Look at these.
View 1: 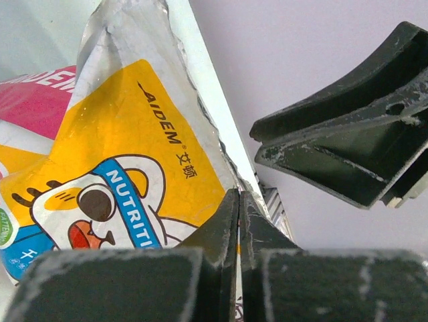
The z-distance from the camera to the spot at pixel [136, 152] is 0.17 meters.
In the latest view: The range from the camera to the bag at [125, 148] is 0.17 meters.
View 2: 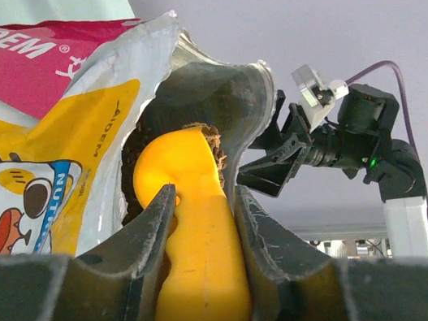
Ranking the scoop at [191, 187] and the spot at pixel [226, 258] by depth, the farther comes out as the scoop at [191, 187].
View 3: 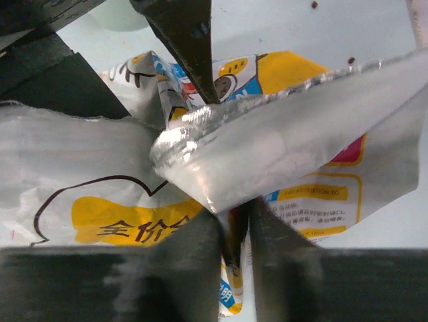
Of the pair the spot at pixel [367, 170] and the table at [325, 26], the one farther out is the table at [325, 26].
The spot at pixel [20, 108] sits 0.10 meters from the camera.
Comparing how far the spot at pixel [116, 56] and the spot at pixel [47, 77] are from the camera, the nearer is the spot at pixel [47, 77].
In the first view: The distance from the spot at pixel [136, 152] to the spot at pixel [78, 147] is 0.03 meters.
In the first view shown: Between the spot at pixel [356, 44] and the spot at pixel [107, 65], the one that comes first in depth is the spot at pixel [107, 65].
